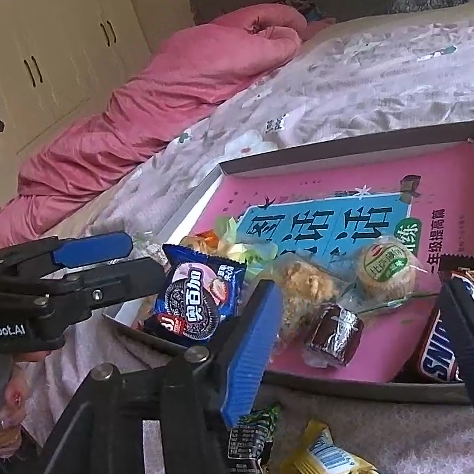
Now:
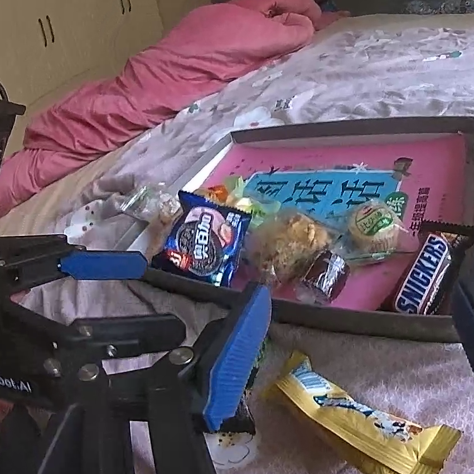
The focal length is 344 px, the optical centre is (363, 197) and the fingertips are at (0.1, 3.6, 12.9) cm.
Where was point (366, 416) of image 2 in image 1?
out of view
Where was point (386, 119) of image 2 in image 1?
[386, 133]
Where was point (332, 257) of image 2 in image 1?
[341, 314]
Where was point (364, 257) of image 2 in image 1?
[379, 308]
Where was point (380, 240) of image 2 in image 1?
[395, 286]
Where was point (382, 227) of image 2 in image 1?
[396, 271]
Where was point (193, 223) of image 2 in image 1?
[182, 281]
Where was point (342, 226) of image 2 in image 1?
[349, 273]
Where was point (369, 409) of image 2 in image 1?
out of view
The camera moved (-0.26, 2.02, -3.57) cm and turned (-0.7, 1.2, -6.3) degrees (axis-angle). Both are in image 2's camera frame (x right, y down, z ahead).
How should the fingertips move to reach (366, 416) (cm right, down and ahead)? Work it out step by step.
Same point in image 1: out of view, so can't triangulate
Depth by eye ≈ 13.0 cm
Right of the camera ≈ 0.1 cm
Down from the camera ≈ 9.7 cm
From the fingertips = (right, down, depth) - fingertips = (0.1, 9.7, 13.0) - (0.1, 3.6, 12.9) = (0.0, 6.1, 0.1) cm
If I closed now, would that point be between the fingertips? no
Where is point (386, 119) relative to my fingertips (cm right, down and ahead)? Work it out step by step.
Same point in image 1: (386, 133)
Lens distortion: too large to triangulate
Depth by eye ≈ 35.1 cm
Right of the camera ≈ 2.5 cm
Down from the camera ≈ -8.1 cm
From the fingertips = (right, down, depth) - fingertips = (2.5, -8.1, 35.1) - (0.1, 3.6, 12.9) = (2.4, -11.7, 22.2) cm
If I closed now, would that point be between the fingertips? no
